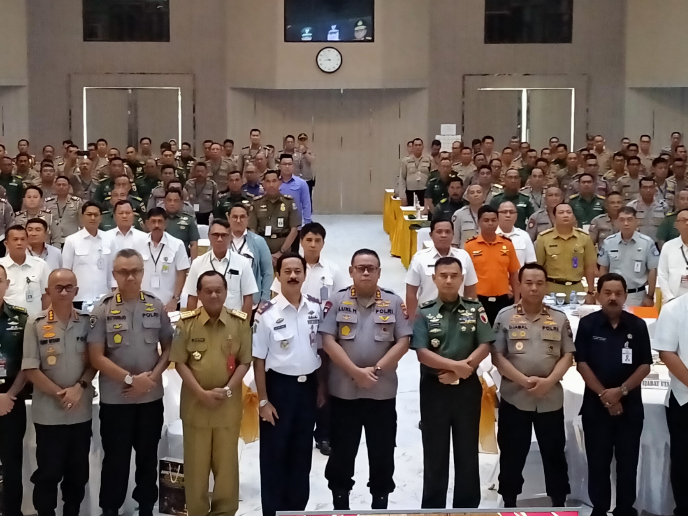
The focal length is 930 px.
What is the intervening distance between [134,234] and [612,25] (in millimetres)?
14191

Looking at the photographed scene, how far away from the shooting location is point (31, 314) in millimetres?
6748

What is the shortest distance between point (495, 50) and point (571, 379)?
14.0 metres

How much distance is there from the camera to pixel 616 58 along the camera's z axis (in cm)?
1892

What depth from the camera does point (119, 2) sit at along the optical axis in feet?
62.1

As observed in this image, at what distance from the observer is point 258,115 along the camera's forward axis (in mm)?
19705

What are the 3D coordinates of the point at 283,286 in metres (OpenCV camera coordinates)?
(-0.34, 0.16, 5.35)

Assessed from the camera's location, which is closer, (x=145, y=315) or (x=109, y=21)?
(x=145, y=315)

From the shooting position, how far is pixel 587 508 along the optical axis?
224 inches

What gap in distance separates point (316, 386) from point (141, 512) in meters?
1.28

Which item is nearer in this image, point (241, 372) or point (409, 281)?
point (241, 372)

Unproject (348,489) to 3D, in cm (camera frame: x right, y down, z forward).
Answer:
(3, 135, 544)

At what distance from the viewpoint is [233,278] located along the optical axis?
679 cm

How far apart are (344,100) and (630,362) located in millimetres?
15092

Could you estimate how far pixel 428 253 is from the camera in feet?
22.5

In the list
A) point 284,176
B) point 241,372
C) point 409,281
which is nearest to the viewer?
point 241,372

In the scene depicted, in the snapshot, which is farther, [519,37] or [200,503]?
[519,37]

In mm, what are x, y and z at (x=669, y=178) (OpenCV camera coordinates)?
(4475, -1095, 12764)

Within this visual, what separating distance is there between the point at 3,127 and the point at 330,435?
1494 centimetres

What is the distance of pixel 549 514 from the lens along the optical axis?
11.6 feet

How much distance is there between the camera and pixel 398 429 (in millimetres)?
7285

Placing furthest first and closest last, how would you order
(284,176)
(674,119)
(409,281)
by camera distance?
1. (674,119)
2. (284,176)
3. (409,281)

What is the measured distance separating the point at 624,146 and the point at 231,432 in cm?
1230
